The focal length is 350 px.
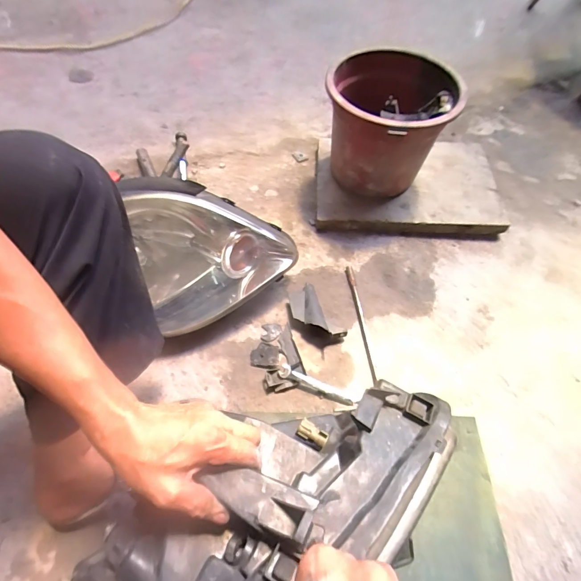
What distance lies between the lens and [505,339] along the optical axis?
27.52 inches

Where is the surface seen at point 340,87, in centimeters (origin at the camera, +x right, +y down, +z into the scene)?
(11.4, -46.0, 79.4)

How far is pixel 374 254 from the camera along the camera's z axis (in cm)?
77.5

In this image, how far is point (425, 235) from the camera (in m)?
0.814

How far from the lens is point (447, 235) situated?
83.3 cm

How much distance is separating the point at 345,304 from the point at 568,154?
0.866 m

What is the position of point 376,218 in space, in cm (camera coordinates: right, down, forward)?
(19.3, -16.0, 78.4)

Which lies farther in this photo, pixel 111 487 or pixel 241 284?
pixel 241 284

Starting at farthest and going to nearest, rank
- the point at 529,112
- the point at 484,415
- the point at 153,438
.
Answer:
1. the point at 529,112
2. the point at 484,415
3. the point at 153,438

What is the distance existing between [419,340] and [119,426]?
1.827 feet

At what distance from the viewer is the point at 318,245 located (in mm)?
782

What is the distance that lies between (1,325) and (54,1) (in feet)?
3.566

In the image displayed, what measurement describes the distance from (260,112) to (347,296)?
0.569m

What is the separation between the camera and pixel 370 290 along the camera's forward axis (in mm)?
727

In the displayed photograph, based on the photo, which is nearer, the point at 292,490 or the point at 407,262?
the point at 292,490

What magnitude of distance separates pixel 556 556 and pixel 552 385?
0.270 m

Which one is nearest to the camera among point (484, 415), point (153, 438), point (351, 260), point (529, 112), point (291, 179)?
point (153, 438)

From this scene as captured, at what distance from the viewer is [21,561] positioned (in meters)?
0.480

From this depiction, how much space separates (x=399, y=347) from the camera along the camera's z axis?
2.212ft

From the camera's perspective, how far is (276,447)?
15.42 inches

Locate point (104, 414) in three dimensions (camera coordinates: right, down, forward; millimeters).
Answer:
(-156, 104, 293)

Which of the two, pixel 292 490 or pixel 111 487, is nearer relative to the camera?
pixel 292 490

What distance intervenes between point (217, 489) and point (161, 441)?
0.222ft
